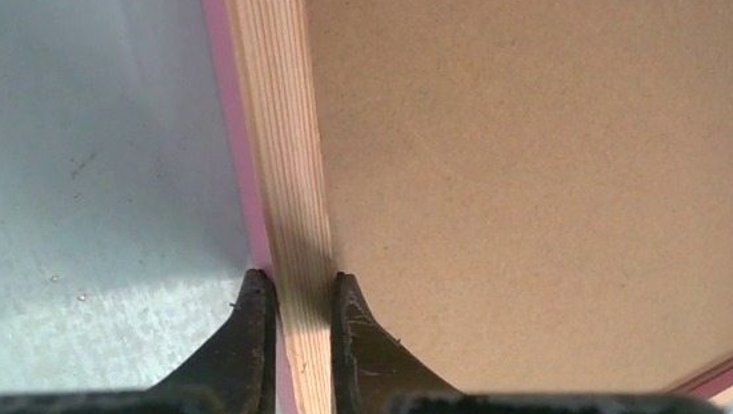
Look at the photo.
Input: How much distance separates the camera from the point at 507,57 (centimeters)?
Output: ~16.2cm
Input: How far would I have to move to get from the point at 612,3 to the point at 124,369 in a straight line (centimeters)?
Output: ~17.2cm
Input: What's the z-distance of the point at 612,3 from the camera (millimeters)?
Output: ~172mm
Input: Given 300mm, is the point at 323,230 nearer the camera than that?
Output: yes
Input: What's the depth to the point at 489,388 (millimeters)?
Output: ~227mm
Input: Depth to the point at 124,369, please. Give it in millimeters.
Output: ~148mm
